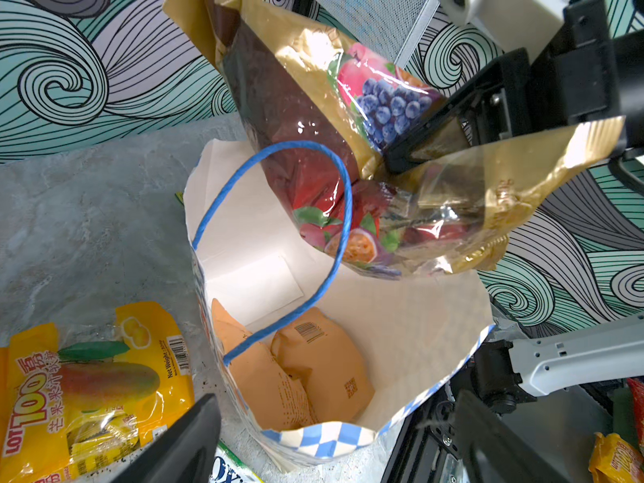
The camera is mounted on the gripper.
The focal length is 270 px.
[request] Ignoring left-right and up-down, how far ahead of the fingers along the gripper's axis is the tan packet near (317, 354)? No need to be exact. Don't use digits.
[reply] Two hundred twenty-three millimetres
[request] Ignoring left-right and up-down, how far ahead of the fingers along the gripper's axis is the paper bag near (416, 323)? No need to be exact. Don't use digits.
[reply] Two hundred ten millimetres
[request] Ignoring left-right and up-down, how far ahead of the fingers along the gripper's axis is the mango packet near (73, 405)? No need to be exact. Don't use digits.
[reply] One hundred four millimetres
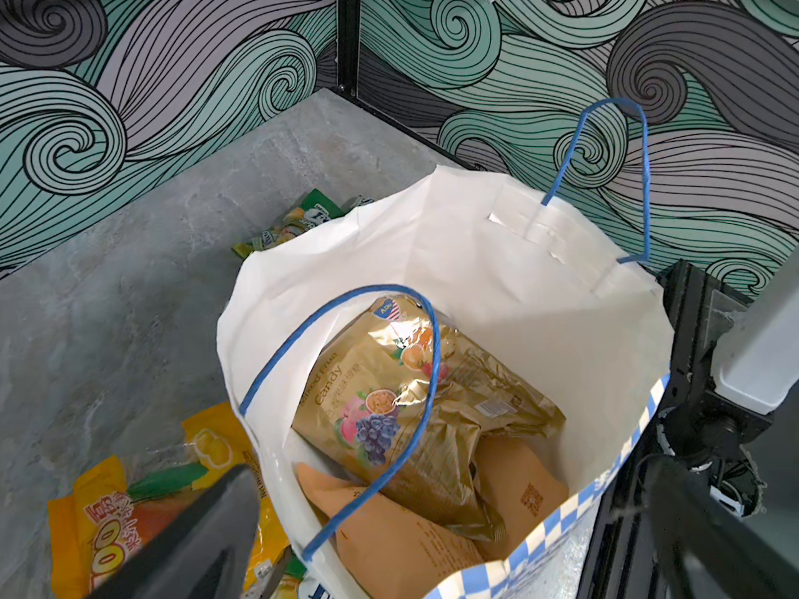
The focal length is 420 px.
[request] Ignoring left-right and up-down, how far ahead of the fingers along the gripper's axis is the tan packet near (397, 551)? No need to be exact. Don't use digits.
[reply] One hundred twenty-five millimetres
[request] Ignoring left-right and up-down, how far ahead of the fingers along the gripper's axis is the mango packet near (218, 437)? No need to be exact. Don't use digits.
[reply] One hundred ninety-six millimetres
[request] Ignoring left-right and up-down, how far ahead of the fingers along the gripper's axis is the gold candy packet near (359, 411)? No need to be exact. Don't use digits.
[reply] Two hundred thirty-five millimetres
